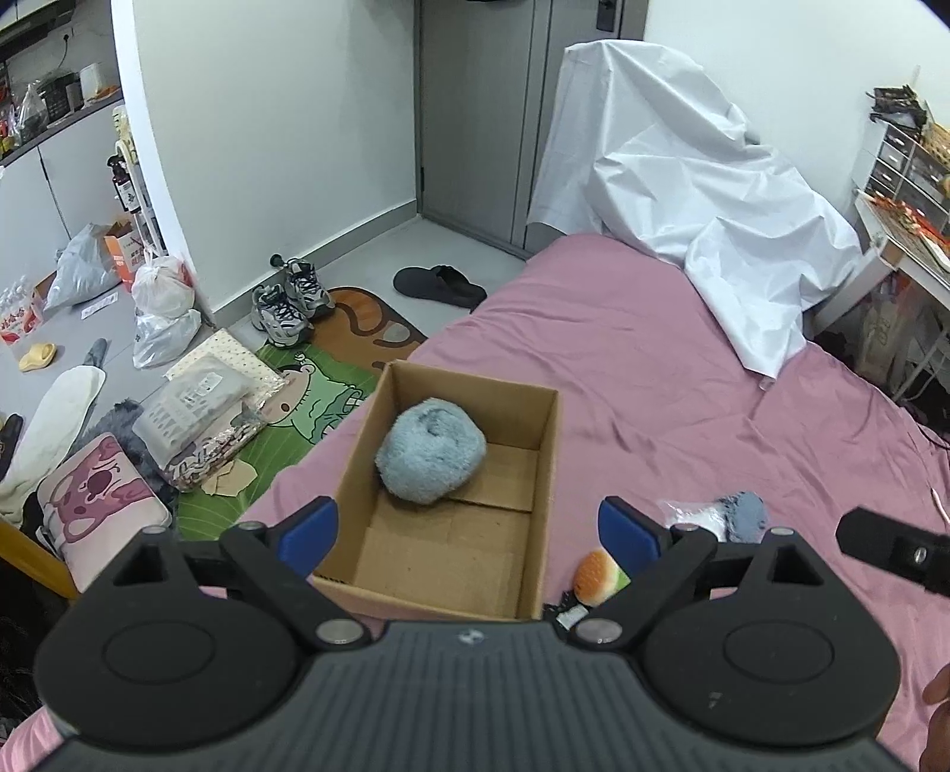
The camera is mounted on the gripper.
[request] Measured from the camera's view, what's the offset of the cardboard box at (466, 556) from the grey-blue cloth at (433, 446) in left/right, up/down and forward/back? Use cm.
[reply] right by 2.6 cm, down by 9.8 cm, forward by 1.6 cm
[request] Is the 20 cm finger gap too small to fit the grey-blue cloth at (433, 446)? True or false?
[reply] false
